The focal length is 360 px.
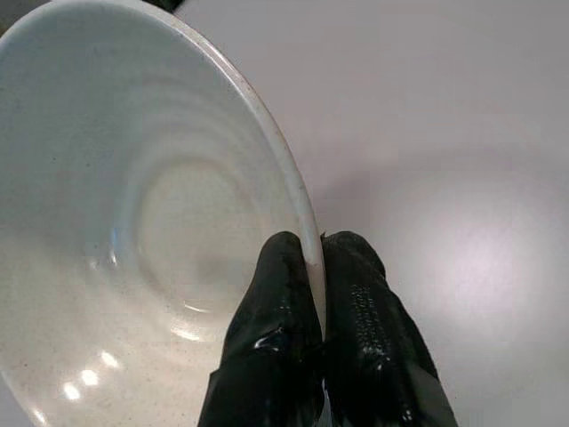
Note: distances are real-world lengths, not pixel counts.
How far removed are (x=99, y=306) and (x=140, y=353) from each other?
1.14 inches

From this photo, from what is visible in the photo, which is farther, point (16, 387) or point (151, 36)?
point (16, 387)

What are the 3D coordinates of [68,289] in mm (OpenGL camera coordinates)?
(-97, -36, -161)

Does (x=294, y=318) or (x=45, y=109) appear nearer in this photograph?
(x=294, y=318)

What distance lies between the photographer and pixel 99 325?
16.1 cm

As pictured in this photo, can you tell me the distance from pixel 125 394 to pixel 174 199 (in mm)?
84

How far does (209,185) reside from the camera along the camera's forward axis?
0.14m

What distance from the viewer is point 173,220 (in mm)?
146

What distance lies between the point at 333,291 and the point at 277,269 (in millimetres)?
12

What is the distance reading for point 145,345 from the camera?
156 millimetres

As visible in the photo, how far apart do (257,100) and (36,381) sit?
0.506 feet

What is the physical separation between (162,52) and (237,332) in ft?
0.26

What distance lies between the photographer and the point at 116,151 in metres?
0.14

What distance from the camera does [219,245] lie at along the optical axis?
0.14 metres

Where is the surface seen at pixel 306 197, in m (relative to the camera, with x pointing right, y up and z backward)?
(0.004, 0.002, -0.080)

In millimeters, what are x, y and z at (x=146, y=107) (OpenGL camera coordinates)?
(-50, 36, -128)

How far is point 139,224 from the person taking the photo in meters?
0.16

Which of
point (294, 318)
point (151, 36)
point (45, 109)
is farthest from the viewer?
point (45, 109)

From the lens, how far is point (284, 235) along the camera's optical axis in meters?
0.08

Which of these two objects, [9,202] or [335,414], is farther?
[9,202]

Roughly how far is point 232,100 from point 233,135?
13 millimetres

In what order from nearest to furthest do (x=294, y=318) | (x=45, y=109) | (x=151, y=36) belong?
1. (x=294, y=318)
2. (x=151, y=36)
3. (x=45, y=109)

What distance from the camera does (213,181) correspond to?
133 millimetres
